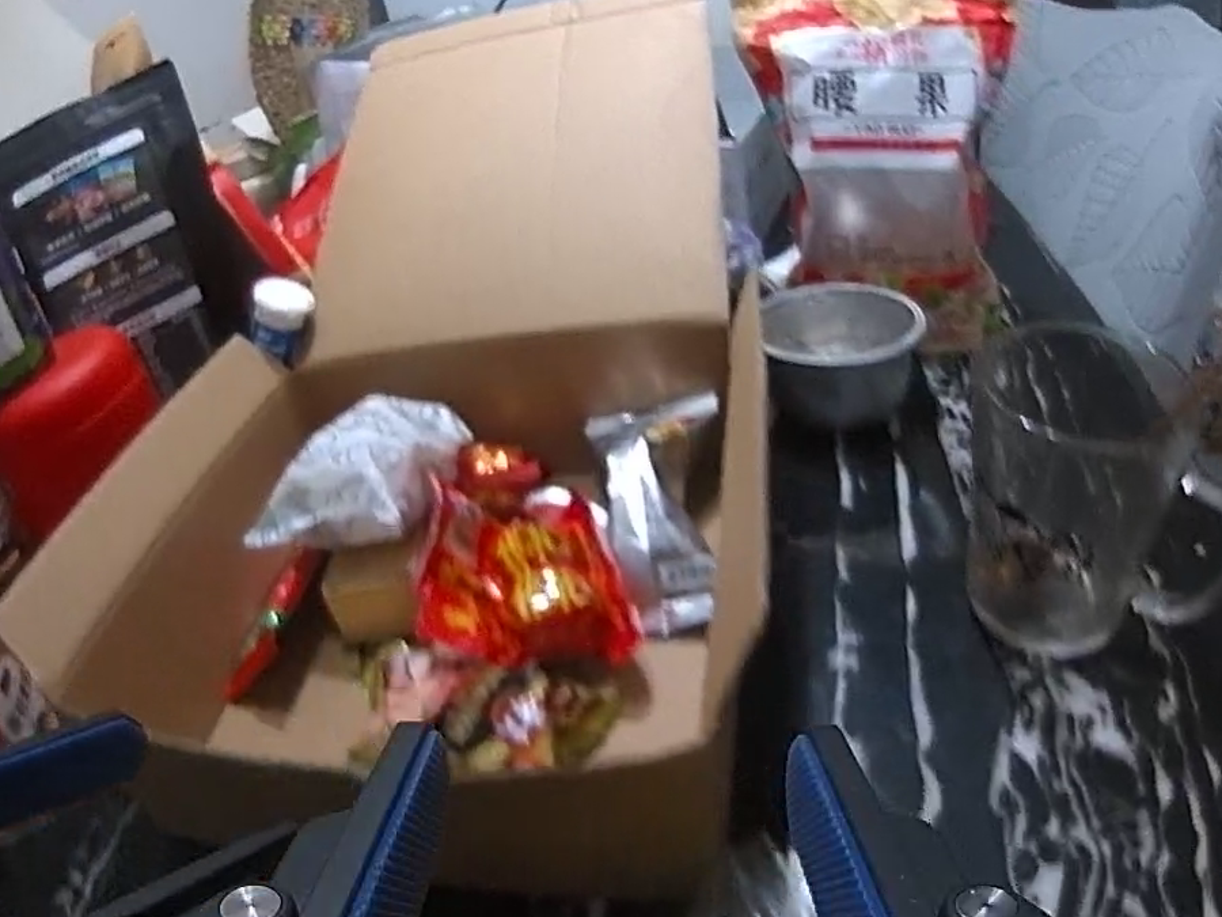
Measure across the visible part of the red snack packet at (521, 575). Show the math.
Physical size ≈ 8.1 cm
Opposite edges: (419, 568), (624, 584)
Apparent size = √((624 - 419)² + (584 - 568)²) = 206 px
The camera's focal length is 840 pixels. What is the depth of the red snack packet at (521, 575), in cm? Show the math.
Depth = focal length · physical size / apparent size = 840 · 8.1 / 206 = 33.0 cm
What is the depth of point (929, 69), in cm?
40.2
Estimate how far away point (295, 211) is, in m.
0.584
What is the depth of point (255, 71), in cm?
55.9
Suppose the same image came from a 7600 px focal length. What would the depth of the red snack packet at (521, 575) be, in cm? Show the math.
Depth = focal length · physical size / apparent size = 7600 · 8.1 / 206 = 298.8 cm
